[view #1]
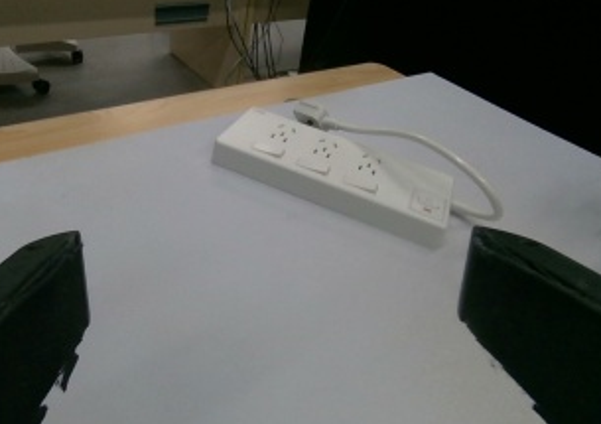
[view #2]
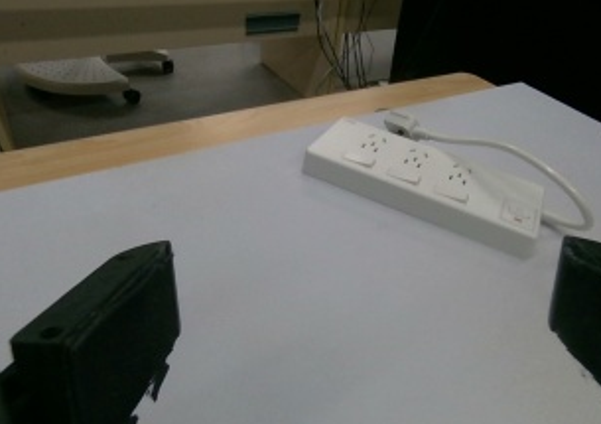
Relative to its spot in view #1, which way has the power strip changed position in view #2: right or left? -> Right.
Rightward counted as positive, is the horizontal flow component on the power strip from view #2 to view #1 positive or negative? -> Negative.
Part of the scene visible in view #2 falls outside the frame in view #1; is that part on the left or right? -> Left.
